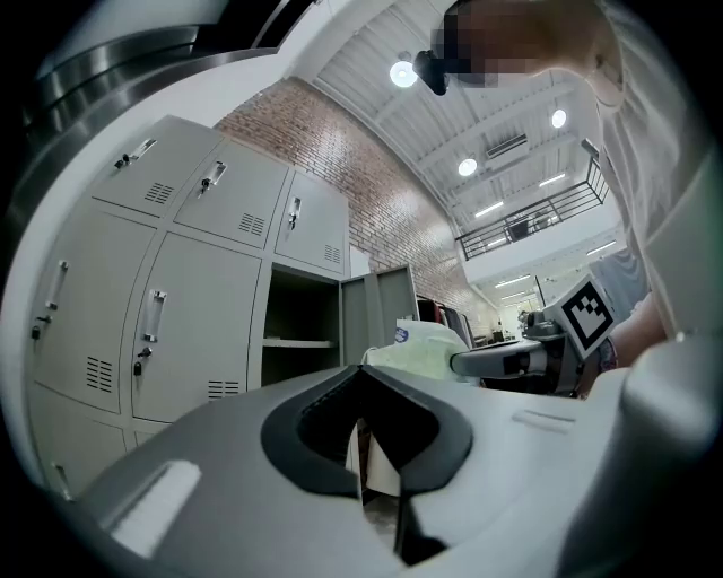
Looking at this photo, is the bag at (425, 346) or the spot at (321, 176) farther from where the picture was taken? the spot at (321, 176)
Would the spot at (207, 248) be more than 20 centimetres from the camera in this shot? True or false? true
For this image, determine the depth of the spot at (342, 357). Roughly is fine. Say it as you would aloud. fifty-two centimetres
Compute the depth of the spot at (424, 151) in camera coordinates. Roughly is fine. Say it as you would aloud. three hundred forty-three centimetres
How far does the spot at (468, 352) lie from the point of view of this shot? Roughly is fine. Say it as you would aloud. eighteen centimetres
